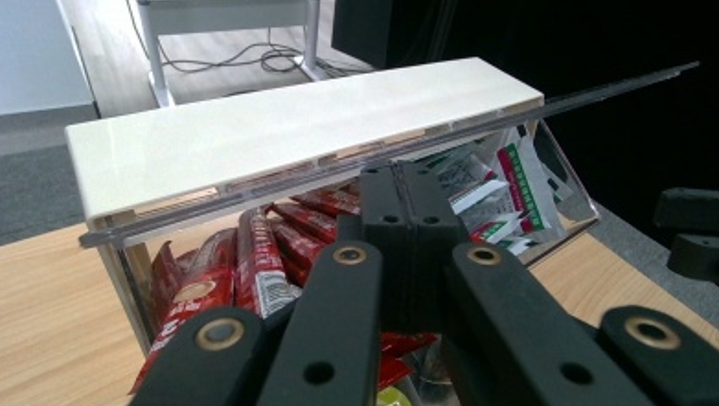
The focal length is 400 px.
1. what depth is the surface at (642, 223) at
around 1.5 m
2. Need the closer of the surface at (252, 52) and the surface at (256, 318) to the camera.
the surface at (256, 318)
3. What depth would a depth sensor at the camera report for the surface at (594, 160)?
around 1.5 m
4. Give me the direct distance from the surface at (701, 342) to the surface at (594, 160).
around 1.6 m
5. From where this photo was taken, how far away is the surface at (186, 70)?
around 2.1 m
